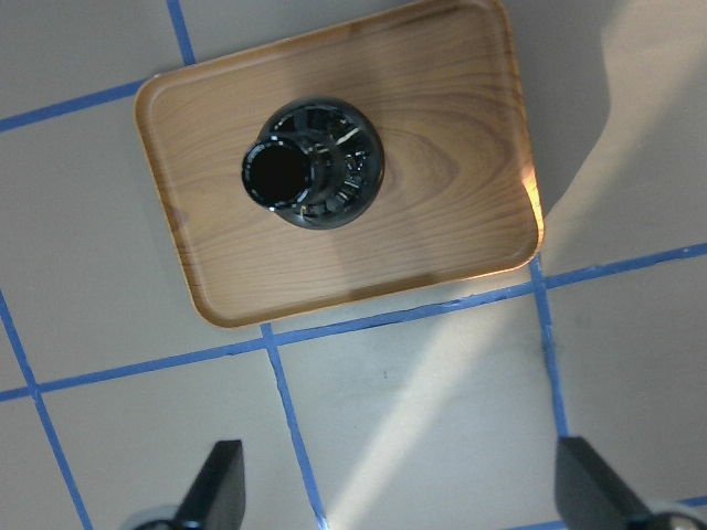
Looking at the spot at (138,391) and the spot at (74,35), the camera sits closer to the spot at (74,35).
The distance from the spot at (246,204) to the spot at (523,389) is 29.5 cm.
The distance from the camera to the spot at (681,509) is 47.6 cm.
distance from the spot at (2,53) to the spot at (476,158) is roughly 40.6 cm
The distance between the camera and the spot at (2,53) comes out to 42.7 cm.
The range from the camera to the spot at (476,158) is 41.6 cm.
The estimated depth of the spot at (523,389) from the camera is 46.1 cm.
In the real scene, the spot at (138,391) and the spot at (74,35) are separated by 31.8 cm, point to point.
